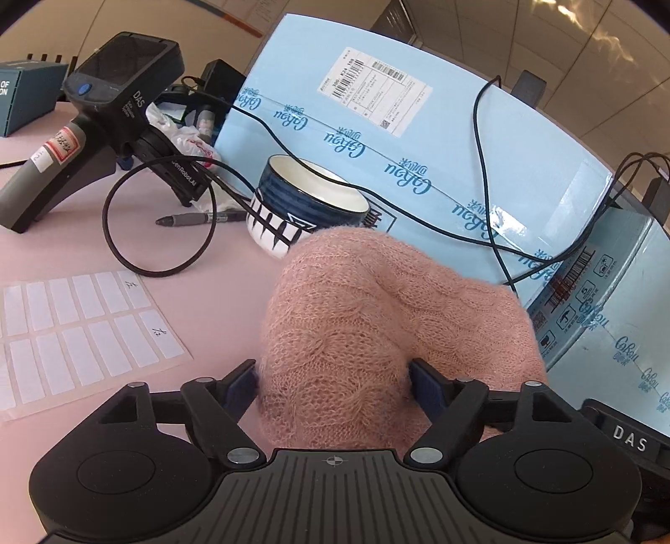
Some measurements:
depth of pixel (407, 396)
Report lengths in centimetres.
Close to 12.5 cm.
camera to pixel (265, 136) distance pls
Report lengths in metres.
I'd say 0.382 m.
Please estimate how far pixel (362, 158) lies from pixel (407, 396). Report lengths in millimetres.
Around 290 mm, point to point.
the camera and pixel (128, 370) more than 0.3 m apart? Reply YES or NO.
NO
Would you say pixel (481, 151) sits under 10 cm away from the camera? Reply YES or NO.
NO
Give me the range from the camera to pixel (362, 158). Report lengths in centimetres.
I'd estimate 34.0 cm.
